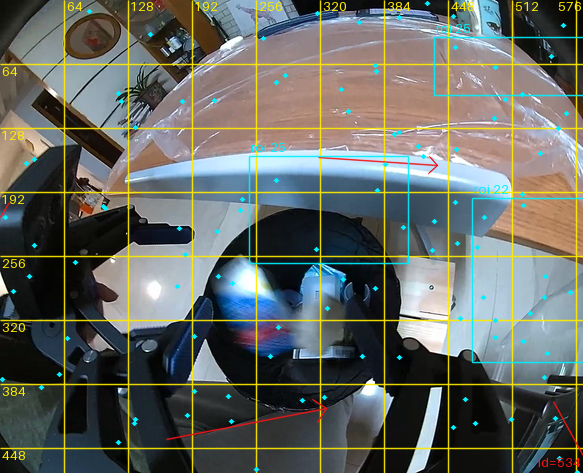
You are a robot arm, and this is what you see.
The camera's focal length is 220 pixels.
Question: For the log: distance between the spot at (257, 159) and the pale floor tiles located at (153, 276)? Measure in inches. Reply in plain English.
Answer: Straight-line distance, the spot at (257, 159) to the pale floor tiles located at (153, 276): 61.1 in.

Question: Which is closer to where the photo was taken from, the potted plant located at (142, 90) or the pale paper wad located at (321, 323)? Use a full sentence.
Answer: Between the potted plant located at (142, 90) and the pale paper wad located at (321, 323), the one that comes first in depth is the pale paper wad.

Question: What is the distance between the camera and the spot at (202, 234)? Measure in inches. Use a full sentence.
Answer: Looking through the camera, the spot at (202, 234) is about 51.0 in away.

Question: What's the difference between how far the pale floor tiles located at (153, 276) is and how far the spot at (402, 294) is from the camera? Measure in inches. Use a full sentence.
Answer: Along the optical axis, the pale floor tiles located at (153, 276) lie beyond the spot at (402, 294) by 38.2 in.

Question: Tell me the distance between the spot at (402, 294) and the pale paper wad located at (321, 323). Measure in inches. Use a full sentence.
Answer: Measured point to point, the spot at (402, 294) and the pale paper wad located at (321, 323) are 7.7 in apart.

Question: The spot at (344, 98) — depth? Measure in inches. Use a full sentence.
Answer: In this image, the depth of the spot at (344, 98) is roughly 4.9 in.

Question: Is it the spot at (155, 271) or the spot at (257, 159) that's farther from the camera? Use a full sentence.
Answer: Of the spot at (155, 271) and the spot at (257, 159), the one sitting further away is the spot at (155, 271).

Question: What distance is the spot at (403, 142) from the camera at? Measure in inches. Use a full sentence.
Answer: From where the picture was taken, the spot at (403, 142) is about 3.7 in away.

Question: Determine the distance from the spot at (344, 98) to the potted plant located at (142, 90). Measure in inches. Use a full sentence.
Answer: The potted plant located at (142, 90) lies at a distance from the spot at (344, 98) of about 75.1 in.

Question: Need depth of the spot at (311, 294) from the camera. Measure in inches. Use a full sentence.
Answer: From the lens, the spot at (311, 294) is about 13.4 in away.

